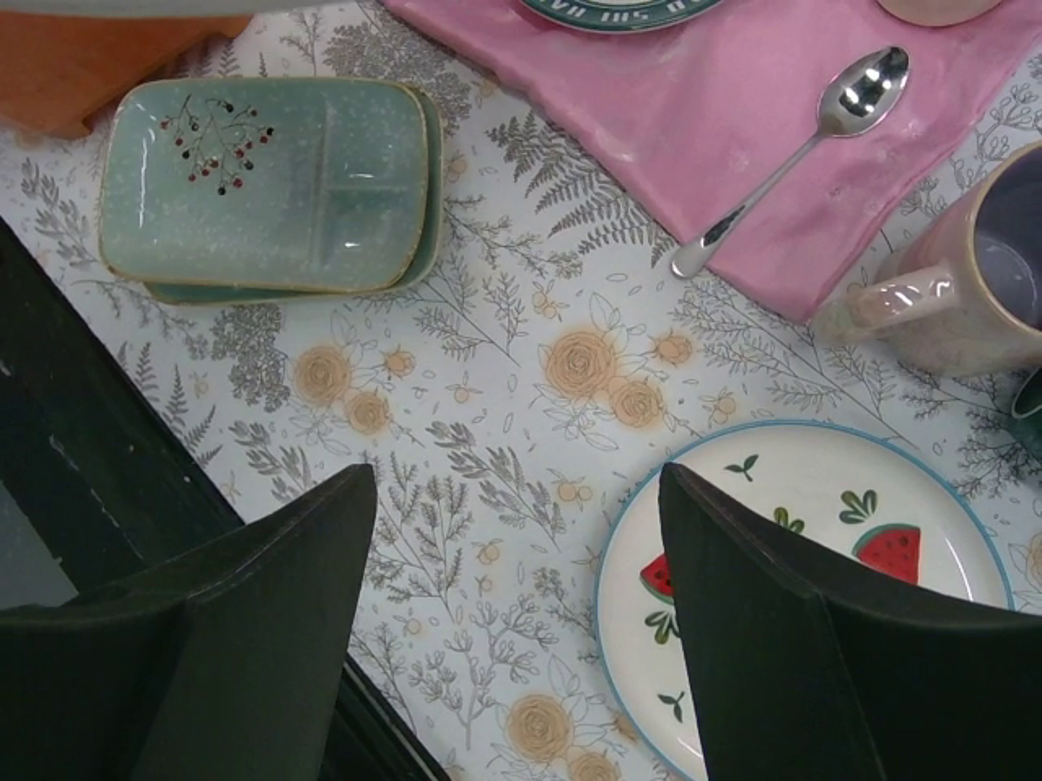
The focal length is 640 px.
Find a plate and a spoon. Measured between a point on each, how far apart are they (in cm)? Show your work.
Plate: pixel (849, 492), depth ~ 33.8 cm
Spoon: pixel (866, 90), depth ~ 34.9 cm
Difference across the image ~ 22.1 cm
Depth difference = 34.9 - 33.8 = 1.1 cm
Total distance = sqrt(difference across the image**2 + depth difference**2) = sqrt(22.1**2 + 1.1**2) = 22.1 cm
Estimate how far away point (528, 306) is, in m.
0.40
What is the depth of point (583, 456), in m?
0.39
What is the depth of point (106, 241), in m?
0.41
